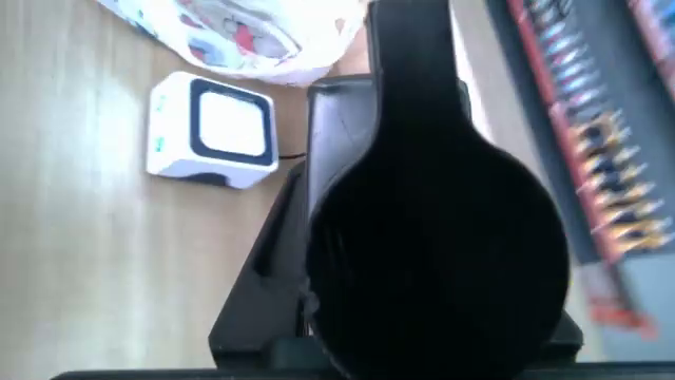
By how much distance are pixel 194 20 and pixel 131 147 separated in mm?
182

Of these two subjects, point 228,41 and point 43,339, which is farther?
point 228,41

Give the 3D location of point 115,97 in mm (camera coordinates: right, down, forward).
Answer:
(-204, -84, 317)

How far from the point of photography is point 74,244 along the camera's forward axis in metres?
0.26

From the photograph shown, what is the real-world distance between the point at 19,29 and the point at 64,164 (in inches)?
4.45

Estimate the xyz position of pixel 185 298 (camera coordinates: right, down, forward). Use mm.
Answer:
(-140, 101, 317)

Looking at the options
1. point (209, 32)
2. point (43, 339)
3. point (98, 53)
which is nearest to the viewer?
point (43, 339)

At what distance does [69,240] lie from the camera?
0.26m

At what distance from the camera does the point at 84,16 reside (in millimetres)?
314

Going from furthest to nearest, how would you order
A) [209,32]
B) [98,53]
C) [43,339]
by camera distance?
[209,32], [98,53], [43,339]

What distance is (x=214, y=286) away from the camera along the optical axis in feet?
1.12

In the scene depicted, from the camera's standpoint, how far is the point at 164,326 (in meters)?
0.30

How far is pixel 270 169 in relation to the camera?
1.187 ft

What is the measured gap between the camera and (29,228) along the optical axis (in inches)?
9.70

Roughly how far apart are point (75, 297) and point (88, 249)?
1.41 inches

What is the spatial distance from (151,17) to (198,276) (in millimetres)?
261

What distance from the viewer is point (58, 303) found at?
24.8 centimetres

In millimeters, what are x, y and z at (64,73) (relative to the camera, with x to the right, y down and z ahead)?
(-230, -97, 290)

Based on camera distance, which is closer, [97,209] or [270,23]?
[97,209]

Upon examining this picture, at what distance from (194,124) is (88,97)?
3.62 inches

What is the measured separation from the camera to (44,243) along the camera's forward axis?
25.1 centimetres

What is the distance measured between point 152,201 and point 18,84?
0.13 m

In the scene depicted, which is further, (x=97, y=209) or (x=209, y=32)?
(x=209, y=32)
